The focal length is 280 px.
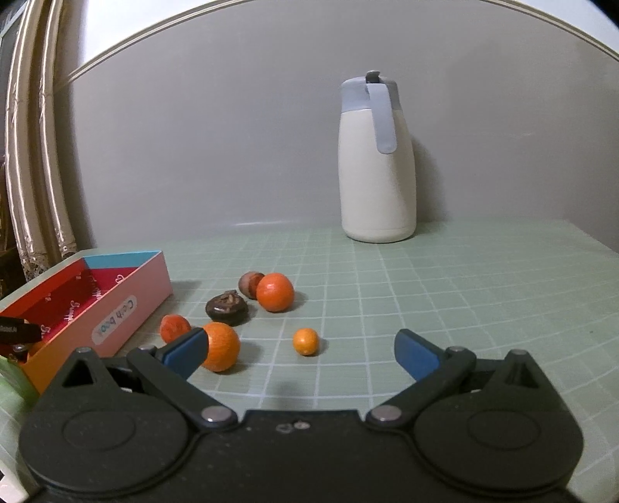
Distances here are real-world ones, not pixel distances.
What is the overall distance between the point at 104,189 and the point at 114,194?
0.045m

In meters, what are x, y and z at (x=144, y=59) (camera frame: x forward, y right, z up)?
(0.487, -0.379, 0.492)

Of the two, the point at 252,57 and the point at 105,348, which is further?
the point at 252,57

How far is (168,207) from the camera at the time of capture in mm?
614

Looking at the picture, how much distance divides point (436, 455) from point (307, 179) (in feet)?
1.794

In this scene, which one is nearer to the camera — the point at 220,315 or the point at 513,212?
the point at 220,315

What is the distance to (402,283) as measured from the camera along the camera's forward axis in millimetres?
315

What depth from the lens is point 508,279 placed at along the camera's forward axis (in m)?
0.283

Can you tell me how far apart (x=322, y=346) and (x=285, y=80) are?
19.55 inches

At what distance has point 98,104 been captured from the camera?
0.539 m

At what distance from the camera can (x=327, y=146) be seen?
52.0cm

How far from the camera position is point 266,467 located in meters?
0.041

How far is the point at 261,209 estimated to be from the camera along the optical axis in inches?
23.01

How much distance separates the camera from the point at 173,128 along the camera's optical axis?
0.545 metres

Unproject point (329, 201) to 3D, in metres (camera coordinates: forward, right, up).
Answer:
(0.558, 0.055, 0.121)

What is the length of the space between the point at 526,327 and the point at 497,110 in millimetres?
482

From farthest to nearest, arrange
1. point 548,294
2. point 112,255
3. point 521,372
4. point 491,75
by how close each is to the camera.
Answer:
point 491,75 > point 112,255 > point 548,294 > point 521,372

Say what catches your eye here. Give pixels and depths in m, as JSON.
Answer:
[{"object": "small kumquat", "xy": [305, 342], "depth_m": 0.215}, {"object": "dark brown fruit", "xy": [226, 308], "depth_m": 0.266}, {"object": "cream jug", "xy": [375, 166], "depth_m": 0.394}, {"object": "red fruit", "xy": [174, 327], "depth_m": 0.236}, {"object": "green gridded table", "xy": [465, 294], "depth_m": 0.271}]
